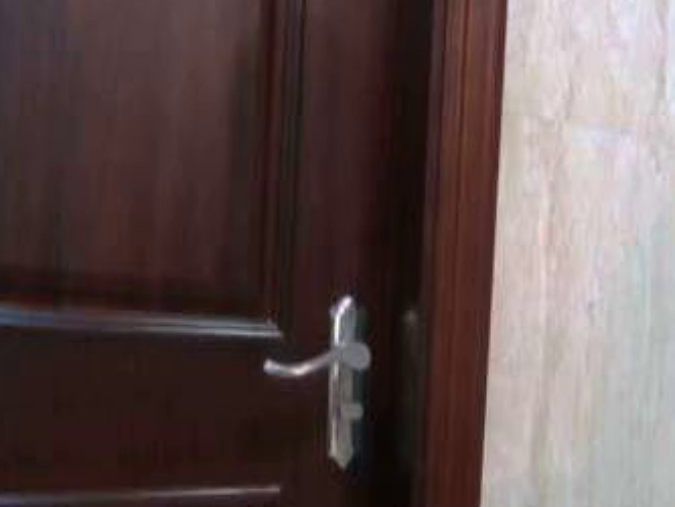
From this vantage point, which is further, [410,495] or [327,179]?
[327,179]

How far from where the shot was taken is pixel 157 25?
72.6 cm

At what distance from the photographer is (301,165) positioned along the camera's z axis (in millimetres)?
762

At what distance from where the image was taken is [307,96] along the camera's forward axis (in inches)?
30.16

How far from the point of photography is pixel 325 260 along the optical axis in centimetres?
76.6

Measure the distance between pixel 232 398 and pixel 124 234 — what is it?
0.168 metres

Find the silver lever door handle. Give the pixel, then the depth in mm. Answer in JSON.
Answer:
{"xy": [337, 370], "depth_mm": 745}

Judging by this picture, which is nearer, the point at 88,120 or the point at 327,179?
the point at 88,120

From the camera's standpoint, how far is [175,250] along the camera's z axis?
72.4 cm

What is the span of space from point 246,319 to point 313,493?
168mm

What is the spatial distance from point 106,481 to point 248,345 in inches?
6.99

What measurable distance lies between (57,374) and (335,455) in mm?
294

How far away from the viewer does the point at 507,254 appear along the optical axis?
72.6 centimetres

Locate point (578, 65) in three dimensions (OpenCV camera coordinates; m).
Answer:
(0.283, -0.164, 0.761)

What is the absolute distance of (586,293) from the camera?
0.753m

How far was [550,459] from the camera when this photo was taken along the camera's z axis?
0.733 metres

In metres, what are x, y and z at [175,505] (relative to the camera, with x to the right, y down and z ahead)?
(-0.171, 0.203, 0.714)
